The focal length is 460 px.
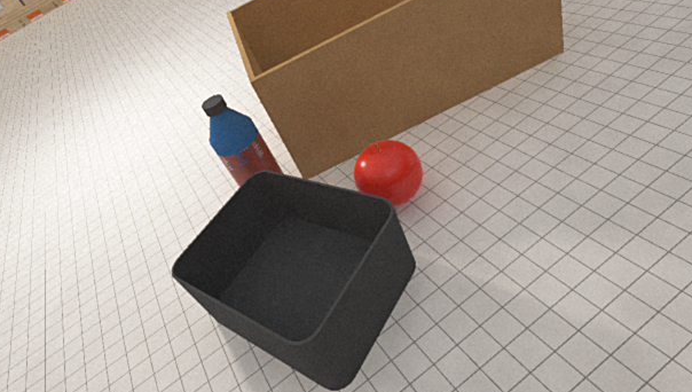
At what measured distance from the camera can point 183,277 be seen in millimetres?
487

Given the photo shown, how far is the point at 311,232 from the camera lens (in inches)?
22.22

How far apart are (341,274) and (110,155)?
2.169 ft

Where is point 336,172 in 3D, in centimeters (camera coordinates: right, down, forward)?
(-1.5, -3.2, 63.1)

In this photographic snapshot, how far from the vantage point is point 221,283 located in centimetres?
53.8

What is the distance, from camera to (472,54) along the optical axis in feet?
1.97

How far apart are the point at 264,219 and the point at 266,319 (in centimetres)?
13.0

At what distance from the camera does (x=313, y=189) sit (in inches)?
19.87

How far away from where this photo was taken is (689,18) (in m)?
0.61

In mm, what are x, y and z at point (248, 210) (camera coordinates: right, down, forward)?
(-121, 18, 548)

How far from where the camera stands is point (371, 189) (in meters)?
0.51

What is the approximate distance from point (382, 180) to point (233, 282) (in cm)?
21.9

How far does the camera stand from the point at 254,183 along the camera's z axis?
0.55 meters

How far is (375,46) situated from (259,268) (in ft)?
1.00

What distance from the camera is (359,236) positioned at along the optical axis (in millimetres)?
531

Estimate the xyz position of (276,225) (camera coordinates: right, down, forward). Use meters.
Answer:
(-0.092, 0.039, 0.594)

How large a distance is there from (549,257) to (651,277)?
76mm
